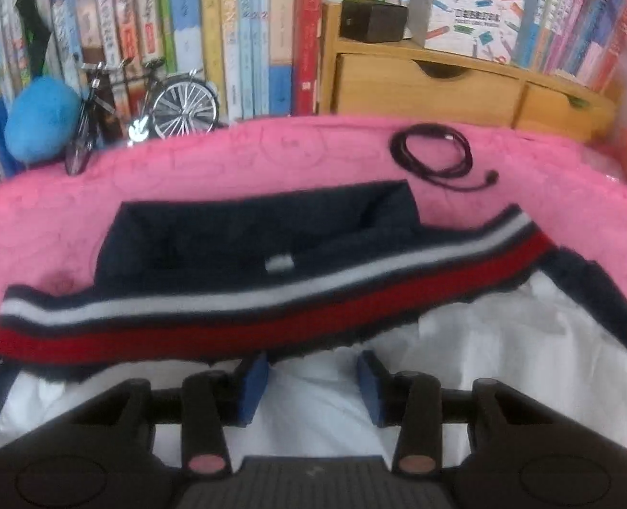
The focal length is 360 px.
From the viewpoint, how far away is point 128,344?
13.8 centimetres

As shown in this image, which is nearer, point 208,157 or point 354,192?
point 354,192

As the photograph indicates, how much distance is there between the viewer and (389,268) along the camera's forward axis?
17.1cm

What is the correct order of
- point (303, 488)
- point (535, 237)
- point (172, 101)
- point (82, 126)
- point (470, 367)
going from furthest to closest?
1. point (172, 101)
2. point (82, 126)
3. point (535, 237)
4. point (470, 367)
5. point (303, 488)

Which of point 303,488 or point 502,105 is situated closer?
point 303,488

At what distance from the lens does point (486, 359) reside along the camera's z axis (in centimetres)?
12.0

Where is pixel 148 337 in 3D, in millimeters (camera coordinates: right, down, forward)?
(-71, 35, 140)

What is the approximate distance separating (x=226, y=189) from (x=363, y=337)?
16.6cm

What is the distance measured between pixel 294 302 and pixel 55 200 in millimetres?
234

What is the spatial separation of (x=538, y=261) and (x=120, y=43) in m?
0.374

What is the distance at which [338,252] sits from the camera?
0.585 feet

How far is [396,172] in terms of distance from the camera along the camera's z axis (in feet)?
0.955

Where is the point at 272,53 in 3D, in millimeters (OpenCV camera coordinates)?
(-40, -196, 308)

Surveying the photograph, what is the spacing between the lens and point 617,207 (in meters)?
0.305

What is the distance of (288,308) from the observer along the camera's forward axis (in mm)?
157

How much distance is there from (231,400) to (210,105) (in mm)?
294

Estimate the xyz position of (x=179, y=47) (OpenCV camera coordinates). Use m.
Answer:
(-0.127, -0.199, 0.283)

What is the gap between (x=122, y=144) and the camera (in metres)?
0.288

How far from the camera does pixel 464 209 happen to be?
265 mm

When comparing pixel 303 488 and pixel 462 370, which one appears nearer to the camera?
pixel 303 488

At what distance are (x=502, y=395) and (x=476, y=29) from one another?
1.205ft

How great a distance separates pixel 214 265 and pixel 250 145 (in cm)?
16.1

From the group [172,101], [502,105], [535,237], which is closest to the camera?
[535,237]
